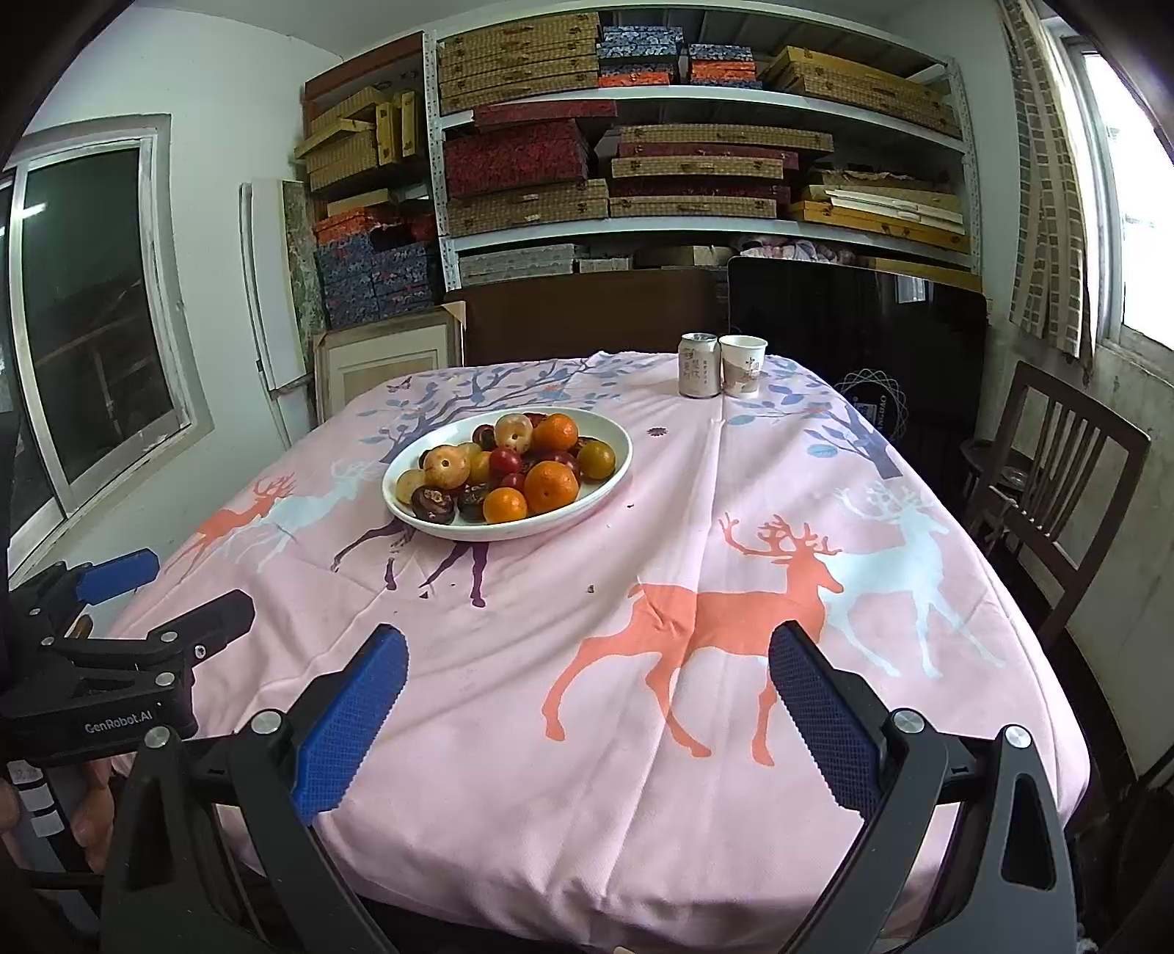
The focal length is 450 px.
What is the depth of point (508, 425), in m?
0.432
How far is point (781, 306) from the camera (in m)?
1.173
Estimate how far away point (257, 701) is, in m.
0.209
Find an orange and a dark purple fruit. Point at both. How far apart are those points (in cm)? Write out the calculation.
Orange: at (552, 485), depth ~ 37.9 cm
Dark purple fruit: at (434, 505), depth ~ 38.8 cm
Difference across the image ~ 10.9 cm
Depth difference = 38.8 - 37.9 = 0.9 cm
Total distance = sqrt(difference across the image**2 + depth difference**2) = sqrt(10.9**2 + 0.9**2) = 10.9 cm
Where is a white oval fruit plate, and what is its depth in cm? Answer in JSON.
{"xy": [593, 425], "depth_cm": 51.1}
